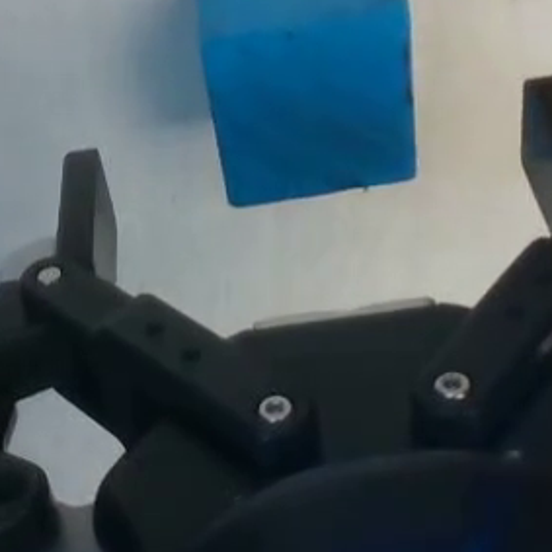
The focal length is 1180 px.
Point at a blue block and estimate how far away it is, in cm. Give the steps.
Location: (305, 63)
Opposite edges: (205, 81), (409, 49)
Apparent span = √((409 - 205)² + (81 - 49)²) = 206 px
Physical span ≈ 4.8 cm
Distance from the camera = focal length · physical span / apparent span = 1180 · 4.8 / 206 = 27.5 cm
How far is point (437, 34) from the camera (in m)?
0.33
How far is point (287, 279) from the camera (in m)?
0.38
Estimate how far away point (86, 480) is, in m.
0.44
